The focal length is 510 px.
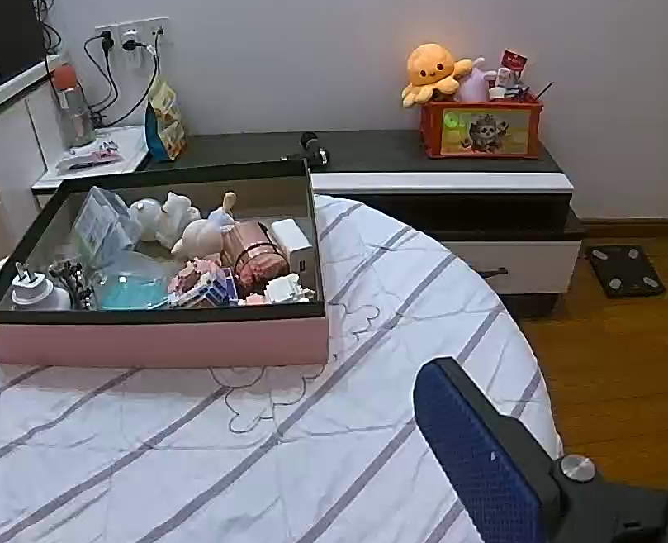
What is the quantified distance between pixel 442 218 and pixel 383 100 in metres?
0.436

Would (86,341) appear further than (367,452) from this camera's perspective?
Yes

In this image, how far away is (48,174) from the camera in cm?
126.8

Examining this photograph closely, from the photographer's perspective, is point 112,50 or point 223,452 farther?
point 112,50

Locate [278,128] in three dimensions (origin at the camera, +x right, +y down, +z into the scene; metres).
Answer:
(-0.163, -0.440, 1.529)

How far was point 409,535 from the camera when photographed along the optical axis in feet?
0.883

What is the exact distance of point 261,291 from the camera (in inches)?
16.79

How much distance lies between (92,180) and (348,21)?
1066mm

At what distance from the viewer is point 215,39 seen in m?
1.357

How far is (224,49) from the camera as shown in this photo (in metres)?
1.376

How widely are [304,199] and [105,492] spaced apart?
36.4 cm

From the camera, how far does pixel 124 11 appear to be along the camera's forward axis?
128.9 centimetres

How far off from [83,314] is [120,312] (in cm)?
2.9

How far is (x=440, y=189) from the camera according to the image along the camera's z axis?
1.225 m

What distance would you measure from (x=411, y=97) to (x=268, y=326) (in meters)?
1.097

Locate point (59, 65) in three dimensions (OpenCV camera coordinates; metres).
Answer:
(-0.819, -0.631, 1.299)

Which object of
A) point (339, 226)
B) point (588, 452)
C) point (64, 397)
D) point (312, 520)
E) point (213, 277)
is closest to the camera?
point (312, 520)

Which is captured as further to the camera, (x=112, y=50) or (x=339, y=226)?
(x=112, y=50)

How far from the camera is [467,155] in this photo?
1.347 metres

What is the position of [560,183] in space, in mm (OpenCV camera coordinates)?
(605, -208, 1233)

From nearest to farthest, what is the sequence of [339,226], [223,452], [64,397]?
1. [223,452]
2. [64,397]
3. [339,226]

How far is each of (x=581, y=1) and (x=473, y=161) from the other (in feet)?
2.109

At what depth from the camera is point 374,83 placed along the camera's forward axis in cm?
144.2
